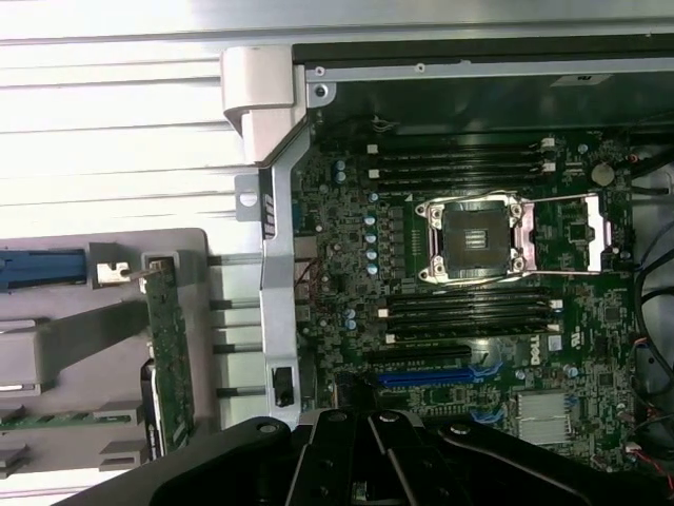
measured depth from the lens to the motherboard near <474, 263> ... 36 cm.
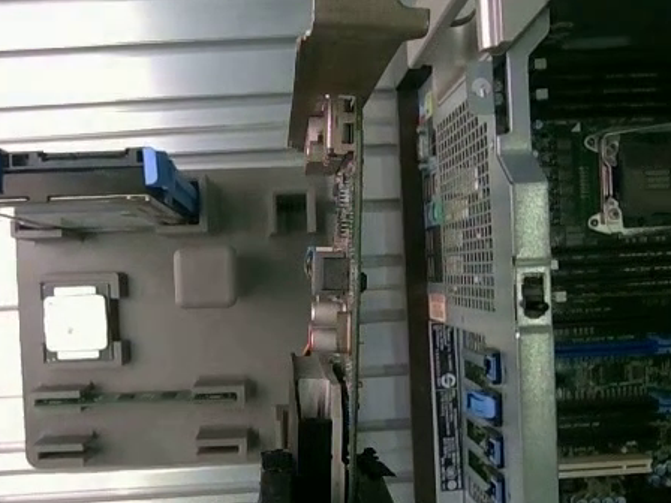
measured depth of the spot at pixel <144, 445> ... 40 cm.
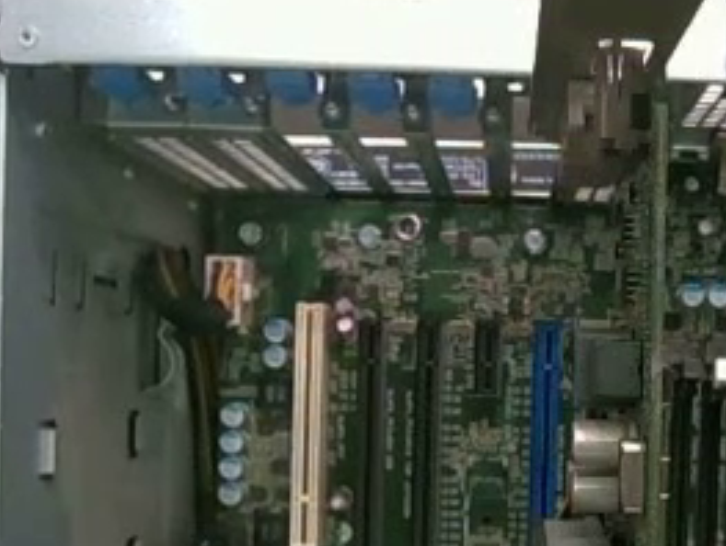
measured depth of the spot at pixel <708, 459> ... 37 cm.
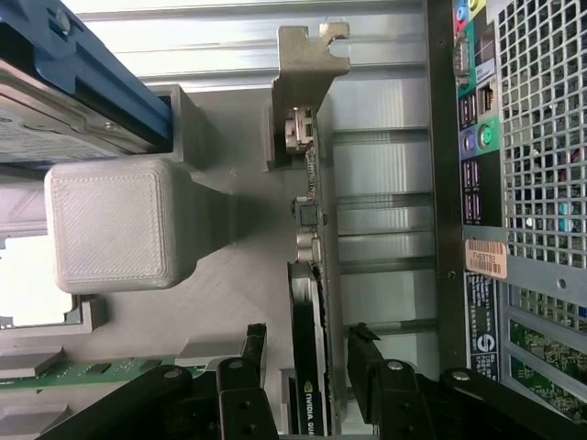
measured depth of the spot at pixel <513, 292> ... 20 cm.
